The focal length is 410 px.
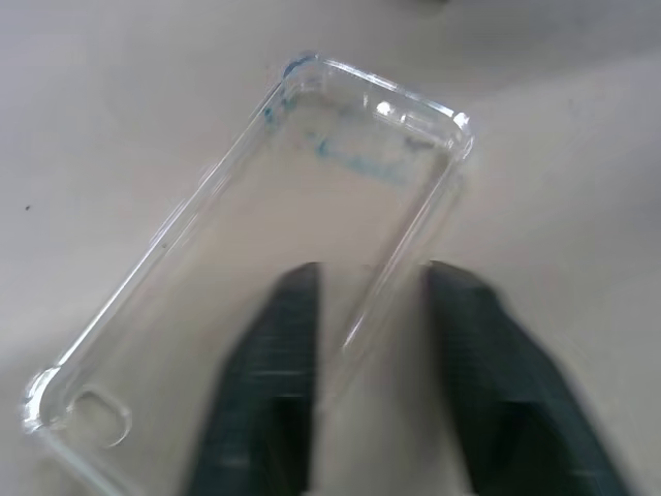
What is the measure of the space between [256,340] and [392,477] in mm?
40

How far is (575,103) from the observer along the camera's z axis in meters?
0.115

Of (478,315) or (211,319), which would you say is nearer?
(478,315)

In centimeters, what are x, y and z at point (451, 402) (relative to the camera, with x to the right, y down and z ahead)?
(2.2, 2.7, 7.2)

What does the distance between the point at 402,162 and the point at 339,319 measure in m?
0.047

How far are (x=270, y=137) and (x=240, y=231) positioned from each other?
2.9cm

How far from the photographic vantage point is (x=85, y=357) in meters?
0.095

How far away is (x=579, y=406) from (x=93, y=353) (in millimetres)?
101

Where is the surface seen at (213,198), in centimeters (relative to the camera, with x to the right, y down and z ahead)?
(-3.2, -1.4, 11.0)

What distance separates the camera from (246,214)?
108 millimetres

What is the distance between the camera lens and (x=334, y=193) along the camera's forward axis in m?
0.110

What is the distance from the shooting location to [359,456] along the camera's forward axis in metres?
0.083

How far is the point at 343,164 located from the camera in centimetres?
11.3

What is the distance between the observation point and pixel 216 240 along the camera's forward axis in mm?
106

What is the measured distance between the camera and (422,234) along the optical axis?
0.344 ft

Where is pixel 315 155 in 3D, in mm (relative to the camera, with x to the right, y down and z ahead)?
(-4, -26, 114)

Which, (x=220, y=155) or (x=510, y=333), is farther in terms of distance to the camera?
(x=220, y=155)

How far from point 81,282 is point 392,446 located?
0.084 m

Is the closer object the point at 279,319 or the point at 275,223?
the point at 279,319

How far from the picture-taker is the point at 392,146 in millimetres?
114

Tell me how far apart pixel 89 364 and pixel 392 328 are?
7.2 cm
